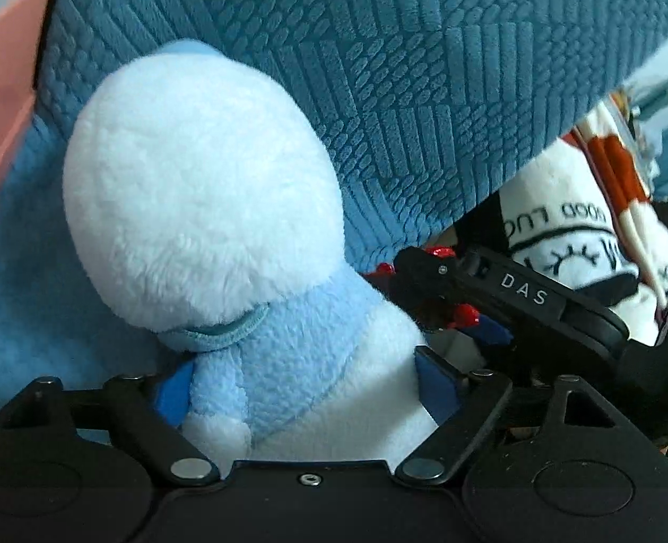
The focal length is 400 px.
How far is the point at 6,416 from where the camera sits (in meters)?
0.06

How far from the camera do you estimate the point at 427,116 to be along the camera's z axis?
26.8 cm

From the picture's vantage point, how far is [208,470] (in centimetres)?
6.0

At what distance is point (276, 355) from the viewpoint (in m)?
0.12

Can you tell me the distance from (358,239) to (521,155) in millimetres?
159

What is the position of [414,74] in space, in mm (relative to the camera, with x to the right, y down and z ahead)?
(55, -129, 236)

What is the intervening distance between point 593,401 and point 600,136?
484 mm

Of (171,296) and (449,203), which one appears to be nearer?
(171,296)

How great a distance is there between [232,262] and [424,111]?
0.703 ft

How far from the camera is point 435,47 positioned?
0.22 meters

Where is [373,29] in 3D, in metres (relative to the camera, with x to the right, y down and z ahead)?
(0.026, -0.144, 0.205)

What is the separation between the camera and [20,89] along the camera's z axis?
166 mm

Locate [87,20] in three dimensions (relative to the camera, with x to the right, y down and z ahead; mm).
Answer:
(-135, -141, 157)

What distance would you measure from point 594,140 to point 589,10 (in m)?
0.25

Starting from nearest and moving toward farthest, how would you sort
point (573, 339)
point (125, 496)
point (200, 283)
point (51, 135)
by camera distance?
point (125, 496), point (200, 283), point (573, 339), point (51, 135)

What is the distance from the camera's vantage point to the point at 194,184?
10.6cm

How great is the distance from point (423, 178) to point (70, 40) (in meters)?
0.28

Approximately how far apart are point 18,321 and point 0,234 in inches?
2.21

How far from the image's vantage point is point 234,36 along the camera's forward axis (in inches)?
7.78

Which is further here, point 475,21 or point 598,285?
point 598,285

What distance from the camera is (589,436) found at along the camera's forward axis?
0.206 ft

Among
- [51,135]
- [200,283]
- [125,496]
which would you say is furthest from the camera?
[51,135]

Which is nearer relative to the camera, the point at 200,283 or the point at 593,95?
the point at 200,283
